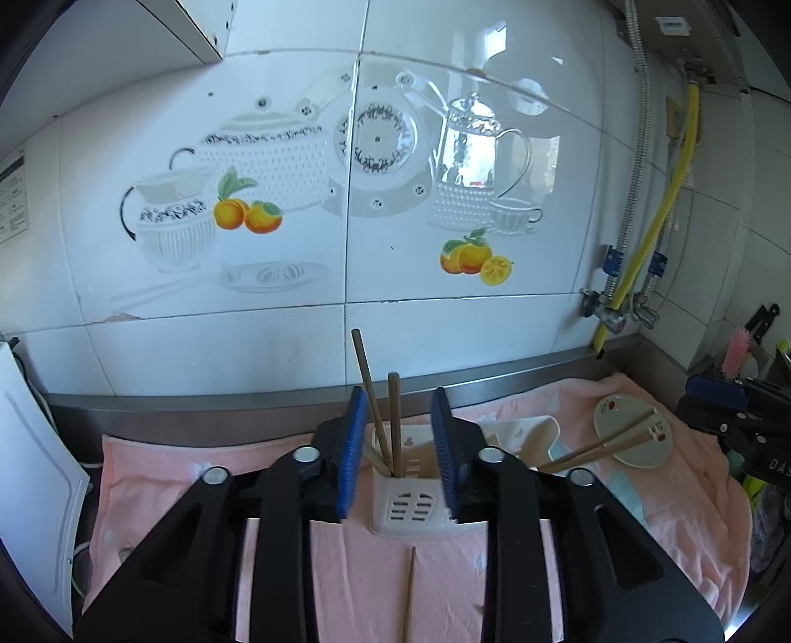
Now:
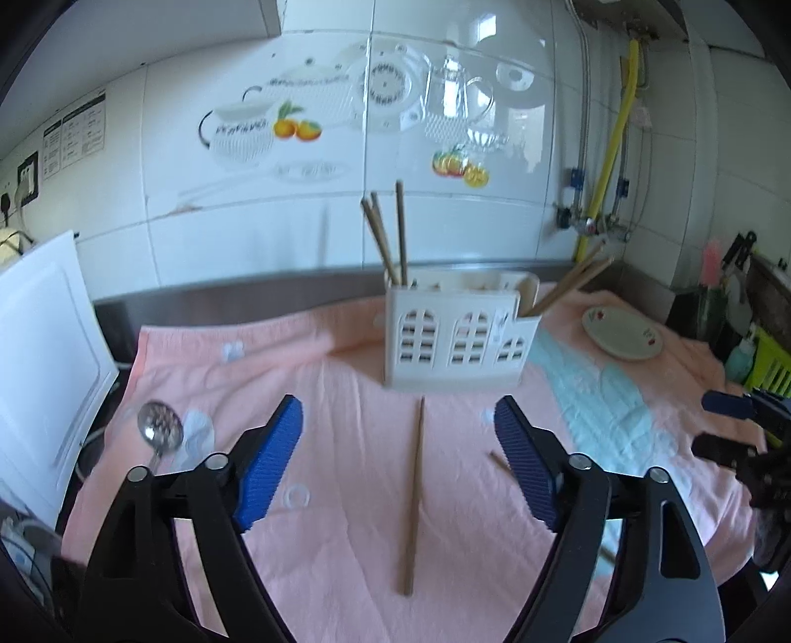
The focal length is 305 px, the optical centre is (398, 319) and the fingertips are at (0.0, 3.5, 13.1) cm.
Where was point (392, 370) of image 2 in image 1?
[380, 524]
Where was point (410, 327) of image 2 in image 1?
[402, 503]
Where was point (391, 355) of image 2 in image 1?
[380, 515]
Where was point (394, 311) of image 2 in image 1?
[384, 490]
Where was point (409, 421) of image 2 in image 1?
[398, 574]
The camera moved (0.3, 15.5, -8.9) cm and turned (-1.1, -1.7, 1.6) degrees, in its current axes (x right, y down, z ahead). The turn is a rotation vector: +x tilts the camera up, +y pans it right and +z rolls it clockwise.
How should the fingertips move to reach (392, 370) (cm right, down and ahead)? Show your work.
In image 1: (380, 524)
Lens distortion: too large to triangulate
Estimated depth ≈ 37.1 cm
Right of the camera = (x − centre x) × depth / focal length = (392 − 398) × 37.1 / 305 = -0.7 cm
Down from the camera = (y − centre y) × depth / focal length = (370 − 319) × 37.1 / 305 = 6.2 cm
From the fingertips = (right, down, depth) − fingertips = (-0.7, 6.2, 37.1) − (0.0, 3.5, 13.1) = (-0.7, 2.7, 24.0) cm
Would closing now pinch that exact spot? no
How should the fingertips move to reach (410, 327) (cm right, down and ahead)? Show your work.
In image 1: (402, 503)
Lens distortion: too large to triangulate
Estimated depth ≈ 33.8 cm
Right of the camera = (x − centre x) × depth / focal length = (410 − 398) × 33.8 / 305 = 1.3 cm
Down from the camera = (y − centre y) × depth / focal length = (327 − 319) × 33.8 / 305 = 0.9 cm
From the fingertips = (right, down, depth) − fingertips = (1.3, 0.9, 33.8) − (0.0, 3.5, 13.1) = (1.3, -2.6, 20.7) cm
Would closing now pinch that exact spot? no
